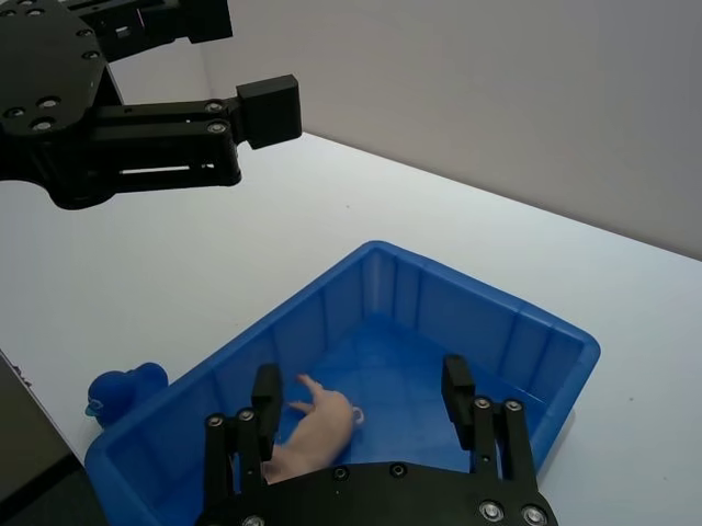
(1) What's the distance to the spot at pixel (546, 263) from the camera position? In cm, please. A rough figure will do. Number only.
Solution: 43
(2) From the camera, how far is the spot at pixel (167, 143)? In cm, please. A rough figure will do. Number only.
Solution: 12
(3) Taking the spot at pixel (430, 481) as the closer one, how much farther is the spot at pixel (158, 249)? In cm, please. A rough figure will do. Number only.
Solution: 36
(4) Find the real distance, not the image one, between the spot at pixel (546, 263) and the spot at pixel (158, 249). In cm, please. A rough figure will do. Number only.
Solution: 41
